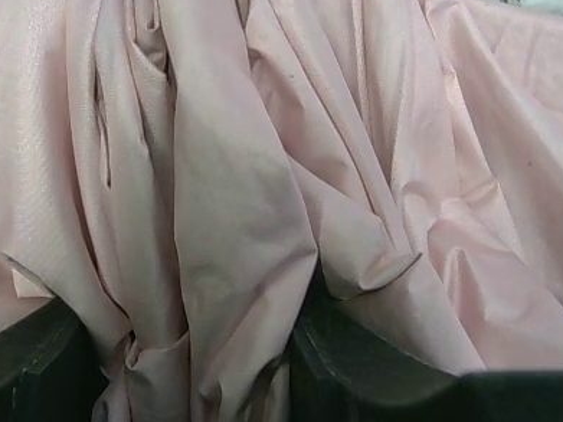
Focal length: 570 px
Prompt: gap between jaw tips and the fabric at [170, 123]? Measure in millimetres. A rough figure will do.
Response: 66 millimetres

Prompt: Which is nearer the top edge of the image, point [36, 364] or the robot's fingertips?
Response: the robot's fingertips

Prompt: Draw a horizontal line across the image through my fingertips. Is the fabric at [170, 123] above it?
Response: yes

